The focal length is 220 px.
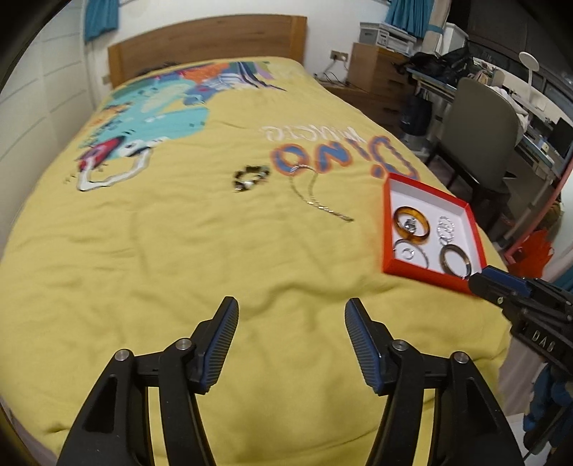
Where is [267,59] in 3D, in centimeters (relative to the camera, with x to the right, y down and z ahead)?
(-15.3, -121.2, 106.8)

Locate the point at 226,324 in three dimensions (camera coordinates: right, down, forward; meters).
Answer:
(-0.029, 0.035, 0.090)

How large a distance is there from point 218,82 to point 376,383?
4.282 feet

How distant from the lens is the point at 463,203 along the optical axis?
360 mm

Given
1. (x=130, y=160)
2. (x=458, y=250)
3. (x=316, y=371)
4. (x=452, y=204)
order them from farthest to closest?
(x=130, y=160) → (x=452, y=204) → (x=458, y=250) → (x=316, y=371)

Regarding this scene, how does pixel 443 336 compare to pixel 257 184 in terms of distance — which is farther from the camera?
pixel 257 184

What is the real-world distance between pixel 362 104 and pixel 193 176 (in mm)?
1633

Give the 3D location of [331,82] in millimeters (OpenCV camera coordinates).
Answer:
(329, -1299, 1410)

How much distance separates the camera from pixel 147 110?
0.659 m

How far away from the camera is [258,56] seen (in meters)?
1.201

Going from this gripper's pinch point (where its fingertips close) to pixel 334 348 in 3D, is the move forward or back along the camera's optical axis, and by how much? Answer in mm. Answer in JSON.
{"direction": "forward", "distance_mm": 90}

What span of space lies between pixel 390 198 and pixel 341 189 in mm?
94

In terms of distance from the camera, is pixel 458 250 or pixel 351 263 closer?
pixel 351 263

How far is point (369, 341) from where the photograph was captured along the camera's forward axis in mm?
77

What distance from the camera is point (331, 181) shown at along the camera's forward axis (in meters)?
0.401

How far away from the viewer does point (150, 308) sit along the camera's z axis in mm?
228

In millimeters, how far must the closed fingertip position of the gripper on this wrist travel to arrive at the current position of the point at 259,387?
129

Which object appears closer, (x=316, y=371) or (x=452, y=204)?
(x=316, y=371)

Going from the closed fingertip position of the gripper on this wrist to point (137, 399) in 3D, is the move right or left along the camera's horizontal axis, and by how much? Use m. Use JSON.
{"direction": "left", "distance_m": 0.052}

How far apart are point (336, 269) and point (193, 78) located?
1350mm

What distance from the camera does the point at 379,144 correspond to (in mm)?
535

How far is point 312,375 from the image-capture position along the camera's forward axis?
0.651ft

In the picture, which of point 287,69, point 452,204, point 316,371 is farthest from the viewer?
point 287,69

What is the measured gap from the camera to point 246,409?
6.77 inches

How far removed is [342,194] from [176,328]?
33.4 centimetres

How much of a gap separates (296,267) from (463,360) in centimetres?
23.0

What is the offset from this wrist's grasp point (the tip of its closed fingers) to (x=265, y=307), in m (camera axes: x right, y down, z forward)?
(-0.029, 0.038, 0.115)
